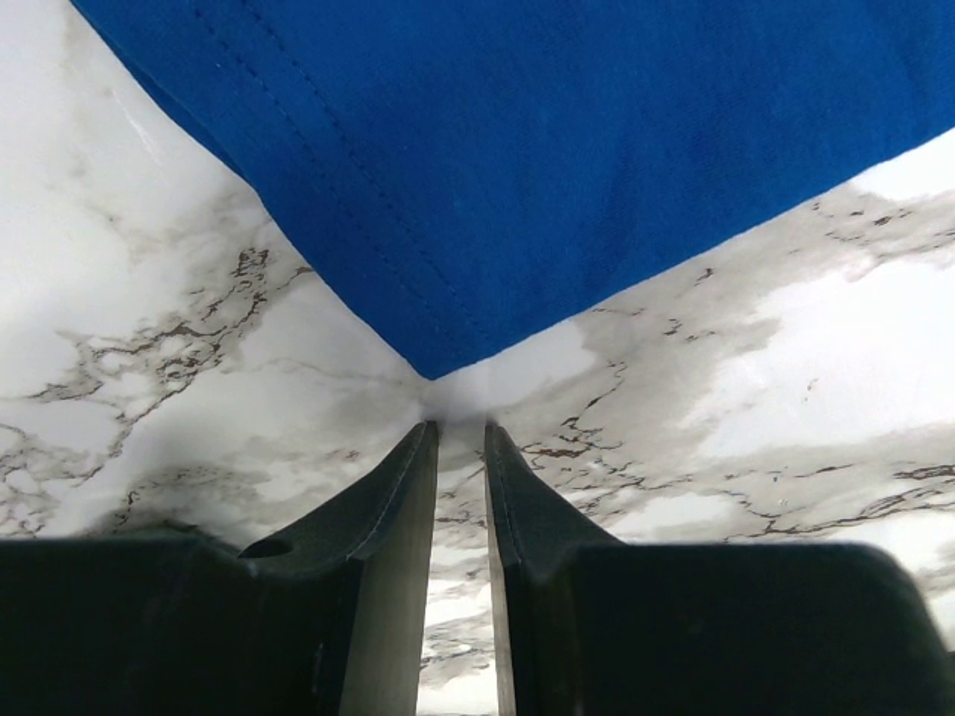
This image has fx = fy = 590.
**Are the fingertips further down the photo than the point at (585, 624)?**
no

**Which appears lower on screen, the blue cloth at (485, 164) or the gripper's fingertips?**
the gripper's fingertips

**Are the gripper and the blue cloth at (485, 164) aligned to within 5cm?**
no

